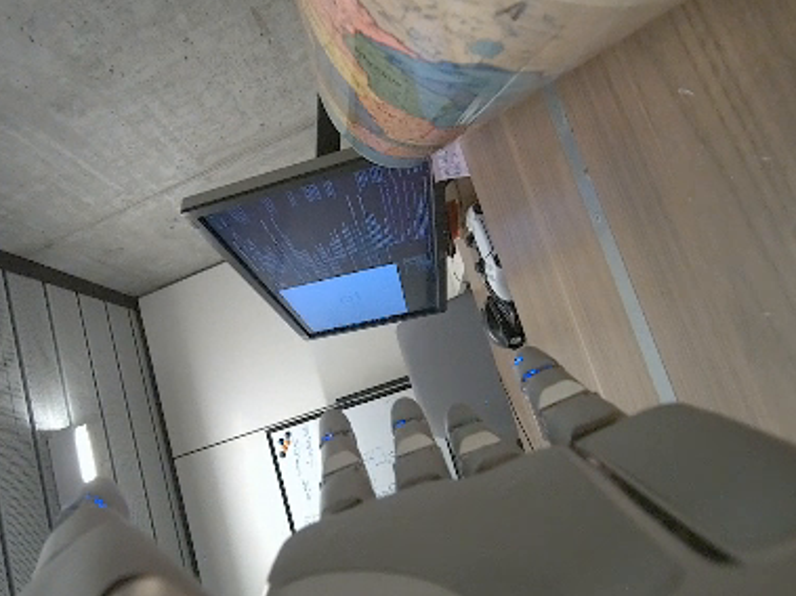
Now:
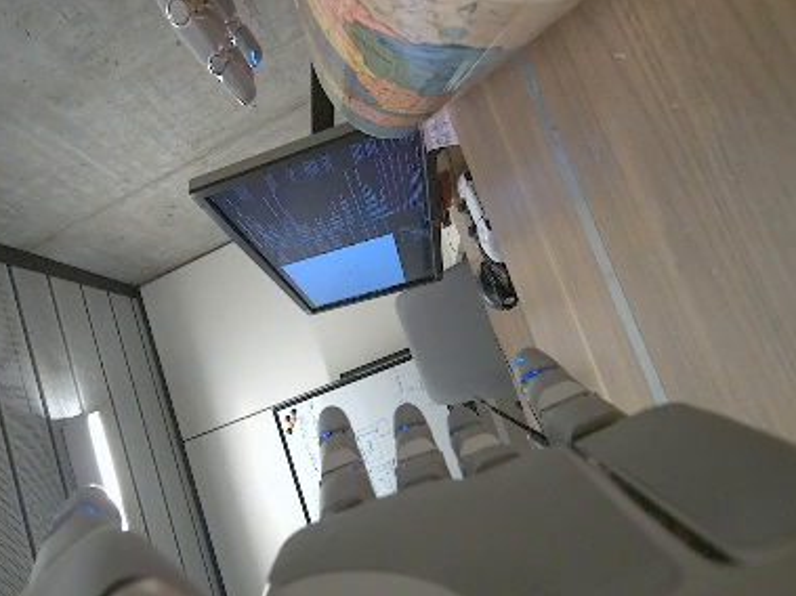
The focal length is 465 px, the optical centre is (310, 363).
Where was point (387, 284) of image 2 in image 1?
[388, 313]
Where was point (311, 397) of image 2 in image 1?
[307, 421]
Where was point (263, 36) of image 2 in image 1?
[273, 55]
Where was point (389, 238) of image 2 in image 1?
[392, 267]
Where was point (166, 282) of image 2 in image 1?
[165, 295]
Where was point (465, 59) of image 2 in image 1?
[489, 85]
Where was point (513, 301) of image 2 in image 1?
[520, 341]
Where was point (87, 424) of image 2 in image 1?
[74, 438]
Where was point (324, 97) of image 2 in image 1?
[328, 120]
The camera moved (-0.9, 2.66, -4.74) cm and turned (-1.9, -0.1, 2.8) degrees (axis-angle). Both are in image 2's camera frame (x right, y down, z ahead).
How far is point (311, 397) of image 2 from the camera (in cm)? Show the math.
In image 1: (307, 421)
Lens distortion: small
Corrected for the turn = (307, 421) rotated by (1.9, 0.1, -2.8) degrees = (310, 405)
Shift in y = 405 - 397 = 8 px, too small to triangulate
Estimated depth ≈ 219.8 cm
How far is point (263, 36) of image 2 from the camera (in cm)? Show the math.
In image 1: (273, 55)
Lens distortion: small, but non-square pixels can throw off triangulation
Estimated depth ≈ 137.3 cm
